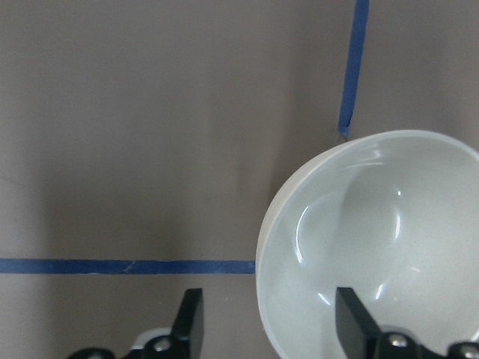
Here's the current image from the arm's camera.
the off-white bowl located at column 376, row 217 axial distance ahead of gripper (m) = 0.099
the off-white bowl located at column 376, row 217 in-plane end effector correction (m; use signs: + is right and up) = 0.087, 0.020
